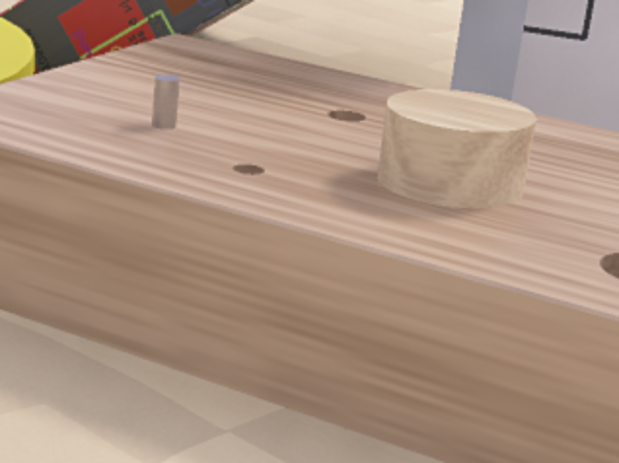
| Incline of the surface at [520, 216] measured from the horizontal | 0° |
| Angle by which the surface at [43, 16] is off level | 90° |
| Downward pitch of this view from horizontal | 20° |
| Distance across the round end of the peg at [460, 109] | 0.022m |
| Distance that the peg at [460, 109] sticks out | 0.012m |
